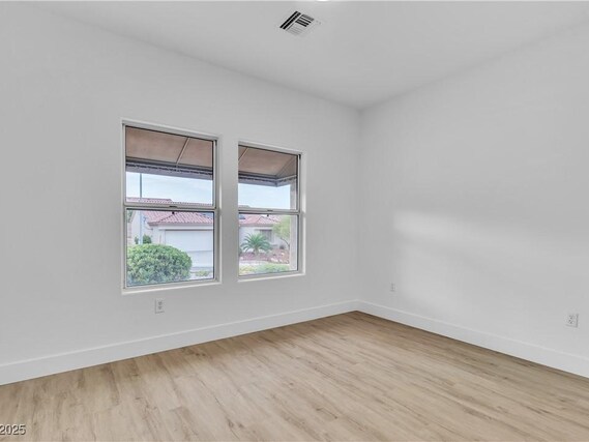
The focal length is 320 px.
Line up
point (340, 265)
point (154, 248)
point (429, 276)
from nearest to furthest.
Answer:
point (154, 248), point (429, 276), point (340, 265)

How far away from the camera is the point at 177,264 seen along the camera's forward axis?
10.7 ft

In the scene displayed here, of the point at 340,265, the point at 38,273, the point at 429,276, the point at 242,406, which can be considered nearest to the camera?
the point at 242,406

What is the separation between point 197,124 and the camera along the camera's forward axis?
10.7 ft

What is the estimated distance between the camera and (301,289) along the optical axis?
405cm

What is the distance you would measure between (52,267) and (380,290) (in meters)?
3.59

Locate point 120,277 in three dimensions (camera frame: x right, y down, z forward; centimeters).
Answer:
(-154, 51, 287)

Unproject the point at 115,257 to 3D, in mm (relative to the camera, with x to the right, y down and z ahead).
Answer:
(-1581, 320, 2852)

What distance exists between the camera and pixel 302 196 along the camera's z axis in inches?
164

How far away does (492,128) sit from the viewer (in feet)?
10.5

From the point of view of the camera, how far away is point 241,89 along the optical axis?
356 cm

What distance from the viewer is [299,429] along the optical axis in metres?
1.91

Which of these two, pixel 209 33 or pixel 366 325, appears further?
pixel 366 325

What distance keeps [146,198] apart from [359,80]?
2.67m

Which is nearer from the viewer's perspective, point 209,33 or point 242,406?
point 242,406

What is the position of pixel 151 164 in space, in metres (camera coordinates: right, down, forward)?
(-1.40, -0.56, 3.17)

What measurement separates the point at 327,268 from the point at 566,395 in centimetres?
261

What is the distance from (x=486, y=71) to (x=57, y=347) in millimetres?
4655

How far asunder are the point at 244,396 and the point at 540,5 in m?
3.66

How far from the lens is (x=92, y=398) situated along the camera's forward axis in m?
2.22

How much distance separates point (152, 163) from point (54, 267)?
4.04 feet

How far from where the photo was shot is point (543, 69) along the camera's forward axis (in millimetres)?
2851
